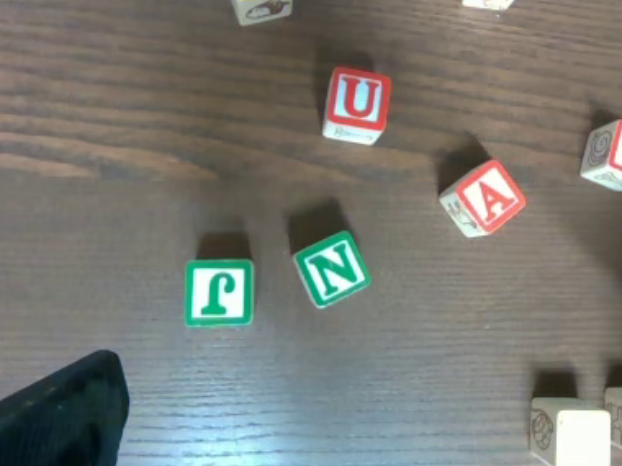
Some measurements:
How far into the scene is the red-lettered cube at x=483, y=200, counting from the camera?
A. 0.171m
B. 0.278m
B
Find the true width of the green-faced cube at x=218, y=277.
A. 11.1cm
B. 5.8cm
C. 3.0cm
C
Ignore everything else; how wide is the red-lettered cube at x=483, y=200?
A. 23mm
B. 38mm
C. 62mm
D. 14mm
B
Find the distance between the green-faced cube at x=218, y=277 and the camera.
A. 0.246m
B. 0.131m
A
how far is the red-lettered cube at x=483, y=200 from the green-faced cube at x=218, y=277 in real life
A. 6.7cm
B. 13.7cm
B
